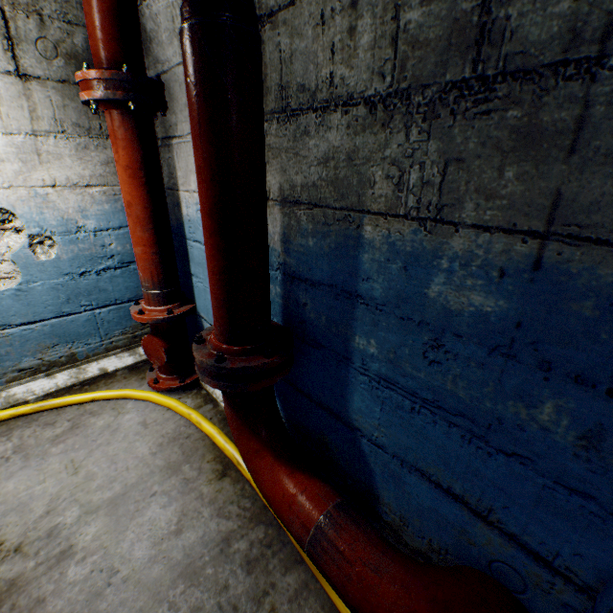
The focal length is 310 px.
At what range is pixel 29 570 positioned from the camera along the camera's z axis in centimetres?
144

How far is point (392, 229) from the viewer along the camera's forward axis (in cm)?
103

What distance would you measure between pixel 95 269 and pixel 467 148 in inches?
111

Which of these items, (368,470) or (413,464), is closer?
(413,464)

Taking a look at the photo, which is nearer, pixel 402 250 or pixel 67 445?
pixel 402 250

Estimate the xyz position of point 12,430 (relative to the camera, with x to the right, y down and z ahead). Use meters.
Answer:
(-2.11, 0.89, 2.20)

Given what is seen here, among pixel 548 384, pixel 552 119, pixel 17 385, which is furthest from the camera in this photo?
pixel 17 385

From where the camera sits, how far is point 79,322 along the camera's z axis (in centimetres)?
261

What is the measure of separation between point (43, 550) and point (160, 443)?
71 centimetres

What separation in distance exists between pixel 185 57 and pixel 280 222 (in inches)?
26.4

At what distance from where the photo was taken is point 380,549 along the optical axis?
3.89 ft

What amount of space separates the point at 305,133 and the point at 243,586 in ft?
6.49

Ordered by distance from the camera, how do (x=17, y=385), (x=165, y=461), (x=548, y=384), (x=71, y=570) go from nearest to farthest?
(x=548, y=384), (x=71, y=570), (x=165, y=461), (x=17, y=385)

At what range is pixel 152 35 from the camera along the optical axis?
1.77 m

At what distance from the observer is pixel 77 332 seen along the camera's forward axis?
2617 millimetres

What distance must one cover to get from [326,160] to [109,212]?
2.18 metres

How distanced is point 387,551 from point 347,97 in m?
1.66

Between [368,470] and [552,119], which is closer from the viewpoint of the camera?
[552,119]

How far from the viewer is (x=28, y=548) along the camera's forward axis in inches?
59.8

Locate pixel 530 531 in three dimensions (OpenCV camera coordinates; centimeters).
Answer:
(70, 70, 96)

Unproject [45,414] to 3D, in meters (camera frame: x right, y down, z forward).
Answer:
(-2.00, 0.83, 2.35)

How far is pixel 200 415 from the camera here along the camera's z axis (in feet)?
7.47

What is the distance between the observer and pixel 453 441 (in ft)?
3.53
